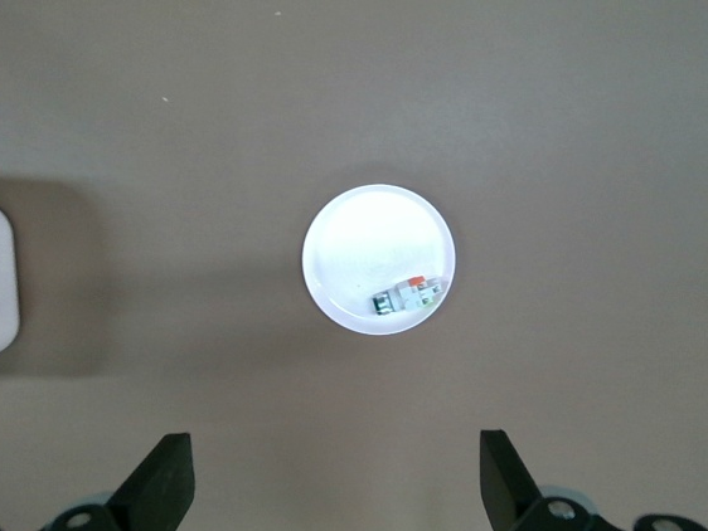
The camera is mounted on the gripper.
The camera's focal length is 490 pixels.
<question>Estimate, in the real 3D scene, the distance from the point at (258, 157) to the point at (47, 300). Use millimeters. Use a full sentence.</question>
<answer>The straight-line distance between the point at (258, 157) and the point at (47, 300) is 329 millimeters.</answer>
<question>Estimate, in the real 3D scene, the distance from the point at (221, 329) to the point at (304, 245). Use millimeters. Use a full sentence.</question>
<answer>The straight-line distance between the point at (221, 329) and the point at (304, 245) is 156 millimeters.</answer>
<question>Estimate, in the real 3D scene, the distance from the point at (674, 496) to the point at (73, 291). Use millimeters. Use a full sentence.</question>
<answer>The straight-line distance between the point at (674, 496) and the point at (73, 291) is 844 millimeters.</answer>
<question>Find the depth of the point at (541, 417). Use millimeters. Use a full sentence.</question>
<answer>The point at (541, 417) has a depth from the camera of 636 millimeters.</answer>
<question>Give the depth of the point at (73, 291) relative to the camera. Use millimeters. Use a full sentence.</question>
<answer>In camera coordinates, the point at (73, 291) has a depth of 627 millimeters.</answer>
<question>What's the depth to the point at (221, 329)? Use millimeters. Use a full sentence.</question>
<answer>Relative to the camera, the point at (221, 329) sits at a depth of 629 millimeters.</answer>
